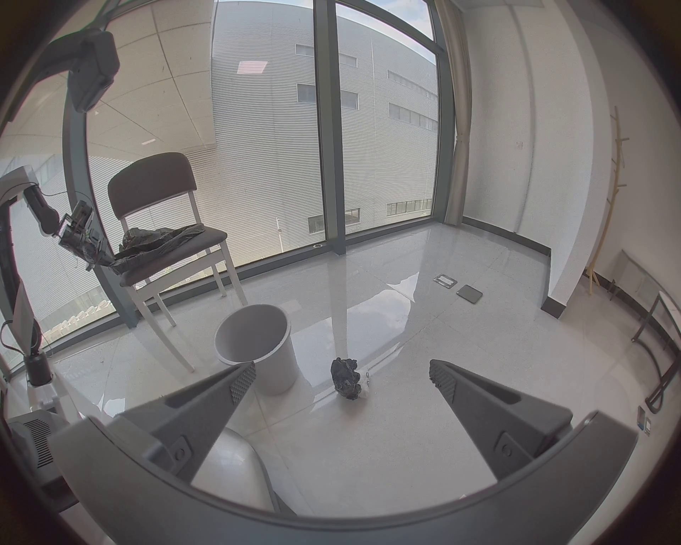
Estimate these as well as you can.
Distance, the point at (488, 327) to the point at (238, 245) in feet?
4.8
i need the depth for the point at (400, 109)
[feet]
4.1
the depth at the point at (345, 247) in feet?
4.8
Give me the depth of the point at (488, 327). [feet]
2.3
